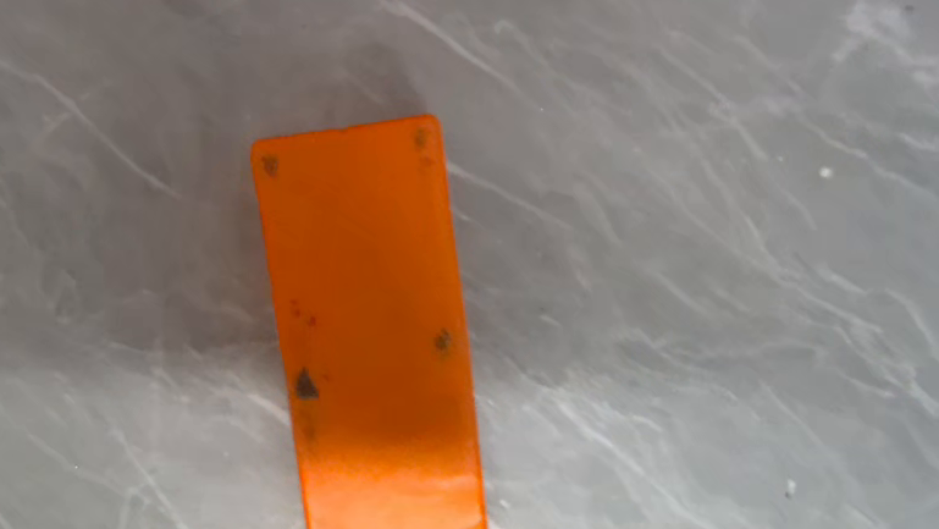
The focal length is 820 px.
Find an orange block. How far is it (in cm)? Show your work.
Pixel: (355, 189)
Opposite edges: (294, 428), (473, 401)
Span in pixels = sqrt((473 - 294)^2 + (428 - 401)^2) = 181 px
Actual span ≈ 2.8 cm
Distance = focal length * actual span / span in pixels = 820 * 2.8 / 181 = 12.7 cm
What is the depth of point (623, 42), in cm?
13.5
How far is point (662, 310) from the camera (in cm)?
14.2
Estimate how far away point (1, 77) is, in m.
0.134
